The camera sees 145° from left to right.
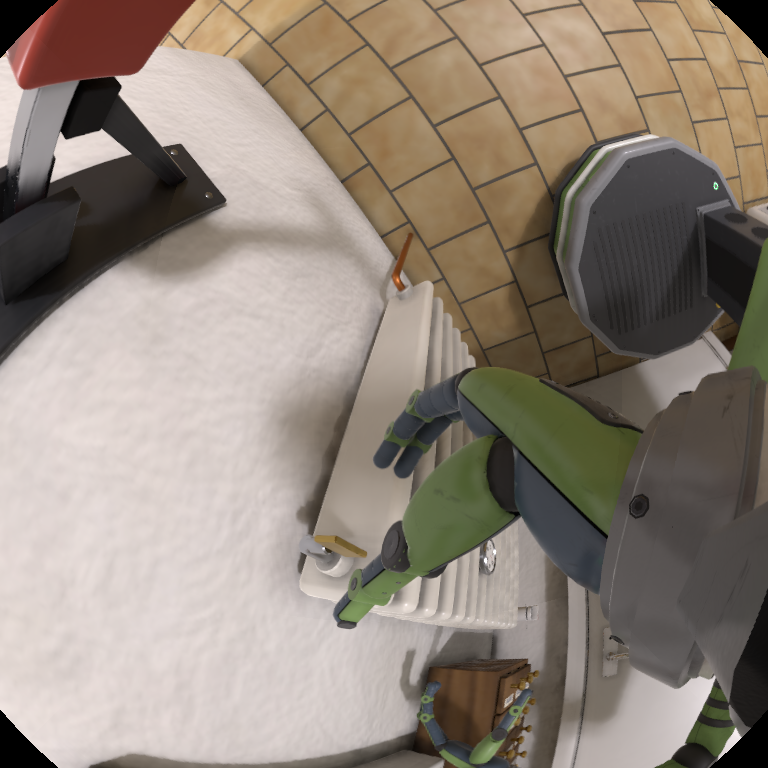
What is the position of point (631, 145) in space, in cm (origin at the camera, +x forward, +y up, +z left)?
(33.9, 50.3, -52.1)

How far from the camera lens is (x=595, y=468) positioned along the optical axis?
0.159 feet

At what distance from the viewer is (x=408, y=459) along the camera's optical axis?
0.21m

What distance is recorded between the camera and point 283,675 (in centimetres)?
21.2

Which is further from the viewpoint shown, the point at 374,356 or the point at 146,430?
the point at 374,356

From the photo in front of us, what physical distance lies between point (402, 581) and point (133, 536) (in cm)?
23.0

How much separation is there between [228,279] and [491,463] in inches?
15.22

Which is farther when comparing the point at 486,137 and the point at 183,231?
the point at 486,137

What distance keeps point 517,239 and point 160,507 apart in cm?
99.3

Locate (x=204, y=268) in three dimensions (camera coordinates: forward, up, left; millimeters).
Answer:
(313, 143, 223)

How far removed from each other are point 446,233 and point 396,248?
0.533ft

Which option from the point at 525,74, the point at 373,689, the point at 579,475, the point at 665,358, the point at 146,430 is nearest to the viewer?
the point at 579,475

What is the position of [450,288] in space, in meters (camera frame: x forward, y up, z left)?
(0.942, 0.312, -0.217)

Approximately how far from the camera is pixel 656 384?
83.5cm

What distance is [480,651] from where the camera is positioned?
0.60 meters

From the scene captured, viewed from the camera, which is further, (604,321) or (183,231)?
(604,321)

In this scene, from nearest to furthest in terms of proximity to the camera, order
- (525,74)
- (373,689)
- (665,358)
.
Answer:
1. (373,689)
2. (525,74)
3. (665,358)

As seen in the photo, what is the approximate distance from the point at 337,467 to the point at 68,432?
0.29 metres

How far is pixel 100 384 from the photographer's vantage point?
183 millimetres

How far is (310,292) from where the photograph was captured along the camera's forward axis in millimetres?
487

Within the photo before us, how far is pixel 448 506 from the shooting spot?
8.0cm

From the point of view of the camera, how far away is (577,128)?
0.49 meters

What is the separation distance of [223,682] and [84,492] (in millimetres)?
219
